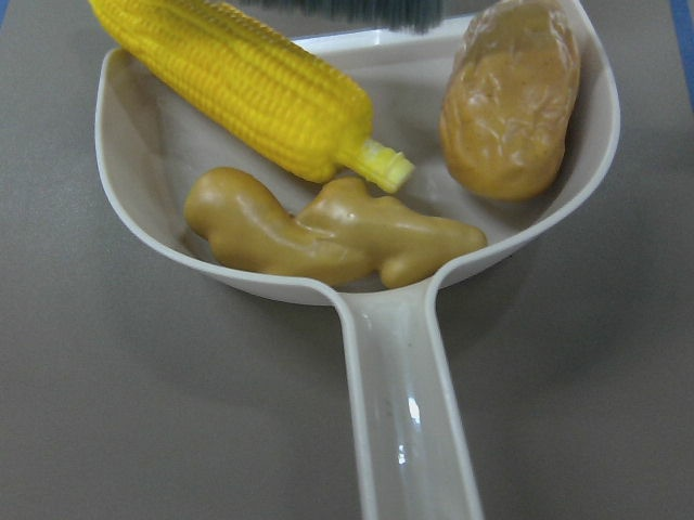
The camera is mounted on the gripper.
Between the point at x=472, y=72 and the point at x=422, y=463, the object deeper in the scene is the point at x=472, y=72.
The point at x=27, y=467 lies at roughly 21.7 cm from the camera.
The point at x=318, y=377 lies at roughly 22.4 cm from the camera.
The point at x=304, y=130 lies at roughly 21.9 cm from the camera.
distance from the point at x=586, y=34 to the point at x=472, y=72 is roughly 6.2 cm
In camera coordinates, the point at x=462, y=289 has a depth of 23.3 cm.
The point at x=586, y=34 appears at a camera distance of 23.2 cm.
